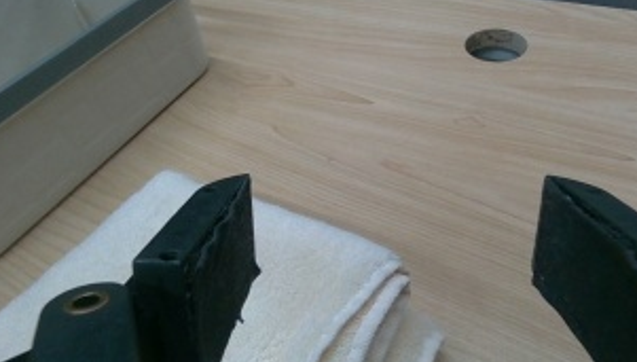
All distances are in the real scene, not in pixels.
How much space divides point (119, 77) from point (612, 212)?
325 millimetres

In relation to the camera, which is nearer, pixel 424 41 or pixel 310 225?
pixel 310 225

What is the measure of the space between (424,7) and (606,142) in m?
0.219

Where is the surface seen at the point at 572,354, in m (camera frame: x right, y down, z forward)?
(0.113, 0.077, 0.196)

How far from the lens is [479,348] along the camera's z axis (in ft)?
0.679

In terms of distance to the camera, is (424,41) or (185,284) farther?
(424,41)

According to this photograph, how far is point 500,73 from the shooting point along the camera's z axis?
0.336 metres

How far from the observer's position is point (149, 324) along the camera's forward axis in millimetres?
69

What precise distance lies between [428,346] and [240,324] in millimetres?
78

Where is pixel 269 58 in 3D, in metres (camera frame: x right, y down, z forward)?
(-0.042, -0.108, 0.406)

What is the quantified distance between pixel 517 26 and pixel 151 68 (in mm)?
296

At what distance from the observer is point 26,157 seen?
0.292 meters

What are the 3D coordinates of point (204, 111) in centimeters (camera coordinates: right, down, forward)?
(-8.9, -5.5, 37.0)

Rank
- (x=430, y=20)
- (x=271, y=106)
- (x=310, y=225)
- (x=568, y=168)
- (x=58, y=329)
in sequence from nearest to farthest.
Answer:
1. (x=58, y=329)
2. (x=310, y=225)
3. (x=568, y=168)
4. (x=271, y=106)
5. (x=430, y=20)

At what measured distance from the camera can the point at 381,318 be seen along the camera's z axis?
172 mm

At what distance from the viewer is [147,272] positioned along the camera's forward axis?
6.7 cm

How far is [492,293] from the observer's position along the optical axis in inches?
8.77

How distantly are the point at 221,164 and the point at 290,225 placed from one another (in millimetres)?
134

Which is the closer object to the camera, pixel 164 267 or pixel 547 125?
pixel 164 267

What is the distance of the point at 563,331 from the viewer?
0.668 ft

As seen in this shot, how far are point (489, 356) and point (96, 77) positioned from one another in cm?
28.9

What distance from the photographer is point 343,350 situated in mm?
169

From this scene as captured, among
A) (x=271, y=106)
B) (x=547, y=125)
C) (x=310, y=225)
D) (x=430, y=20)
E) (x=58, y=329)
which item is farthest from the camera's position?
(x=430, y=20)
